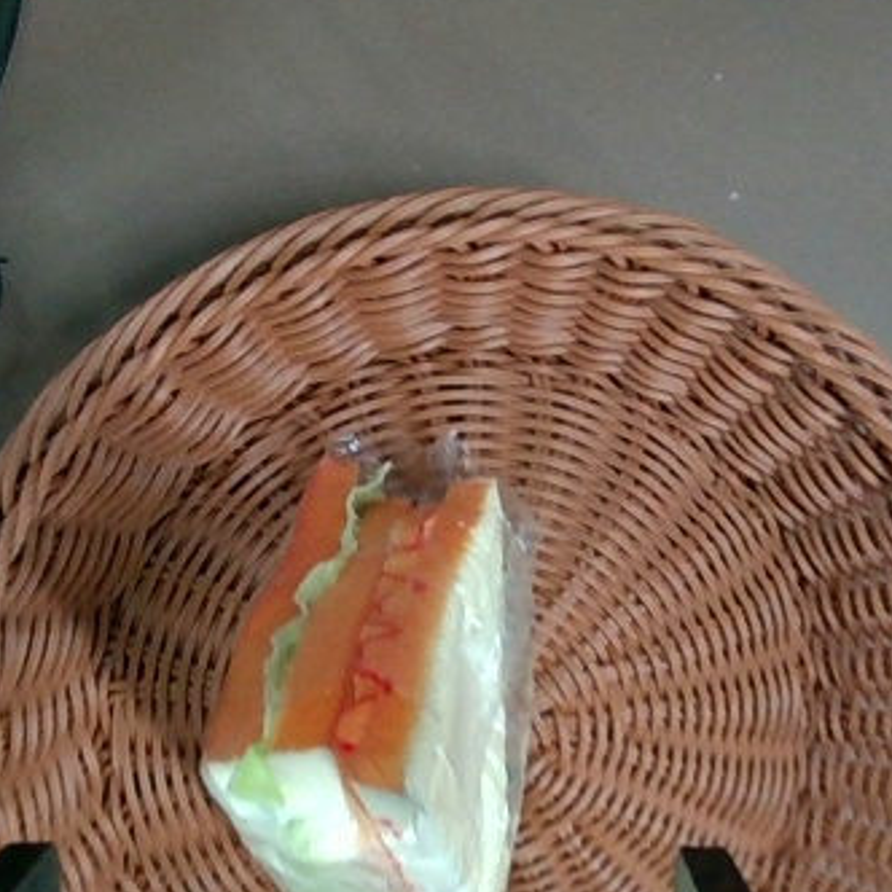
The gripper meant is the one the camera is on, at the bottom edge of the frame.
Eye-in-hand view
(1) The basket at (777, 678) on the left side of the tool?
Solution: Nope.
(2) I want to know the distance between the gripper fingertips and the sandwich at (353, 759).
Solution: 3 centimetres.
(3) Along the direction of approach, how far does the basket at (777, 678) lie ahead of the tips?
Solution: 15 centimetres.
